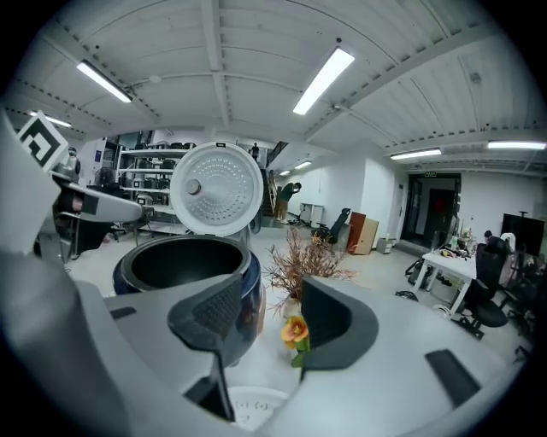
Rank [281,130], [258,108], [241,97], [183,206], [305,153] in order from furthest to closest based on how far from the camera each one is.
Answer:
1. [305,153]
2. [281,130]
3. [258,108]
4. [241,97]
5. [183,206]

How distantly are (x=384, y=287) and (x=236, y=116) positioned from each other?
14.274 ft

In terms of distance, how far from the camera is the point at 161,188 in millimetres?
2213

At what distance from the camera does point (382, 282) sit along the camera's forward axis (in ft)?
5.253

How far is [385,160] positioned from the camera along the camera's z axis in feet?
8.865

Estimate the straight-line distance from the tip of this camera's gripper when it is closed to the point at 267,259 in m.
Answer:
2.237

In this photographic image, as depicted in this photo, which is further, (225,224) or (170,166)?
(170,166)

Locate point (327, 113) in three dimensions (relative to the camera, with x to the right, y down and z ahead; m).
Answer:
(1.039, -1.918, 2.015)

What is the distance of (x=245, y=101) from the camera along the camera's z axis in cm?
195.8

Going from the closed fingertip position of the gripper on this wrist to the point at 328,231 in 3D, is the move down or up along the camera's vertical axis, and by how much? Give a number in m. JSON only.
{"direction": "down", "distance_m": 0.373}

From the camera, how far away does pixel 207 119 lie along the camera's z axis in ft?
7.984

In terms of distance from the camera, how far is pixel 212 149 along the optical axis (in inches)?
12.59

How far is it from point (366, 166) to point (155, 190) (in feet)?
15.377

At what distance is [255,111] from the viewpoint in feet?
7.420

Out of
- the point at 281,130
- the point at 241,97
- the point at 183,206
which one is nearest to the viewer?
the point at 183,206

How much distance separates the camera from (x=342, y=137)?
274.9 centimetres

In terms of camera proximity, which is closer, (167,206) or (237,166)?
(237,166)

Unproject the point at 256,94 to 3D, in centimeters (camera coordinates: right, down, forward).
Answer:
(-29.4, -204.4, 173.2)

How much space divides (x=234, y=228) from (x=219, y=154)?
213 mm

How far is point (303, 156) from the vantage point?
4.579 meters

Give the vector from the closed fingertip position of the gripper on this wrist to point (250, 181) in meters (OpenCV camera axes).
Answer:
(-0.056, -0.140, 0.237)

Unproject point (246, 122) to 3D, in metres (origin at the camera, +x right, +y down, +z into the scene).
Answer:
(-0.660, -2.190, 2.697)

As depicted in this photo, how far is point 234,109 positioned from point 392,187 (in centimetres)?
452.4

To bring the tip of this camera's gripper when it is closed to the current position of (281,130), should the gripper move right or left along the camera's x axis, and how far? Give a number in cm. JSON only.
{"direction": "right", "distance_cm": 20.0}

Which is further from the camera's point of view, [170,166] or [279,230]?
[279,230]

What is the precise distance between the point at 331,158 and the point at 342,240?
2602 millimetres

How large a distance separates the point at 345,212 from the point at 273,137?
246.1 cm
